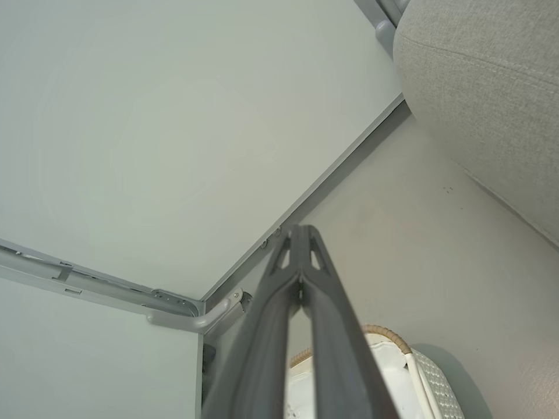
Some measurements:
Behind the spot at x=133, y=113, at a greater camera distance, sits the spot at x=301, y=216, by 29 centimeters.
The camera sees the spot at x=347, y=100 at a depth of 65 centimeters.
From the lens, the spot at x=86, y=259 is about 81 centimeters away.
The range from the camera to the spot at x=412, y=82 is 34 centimeters.
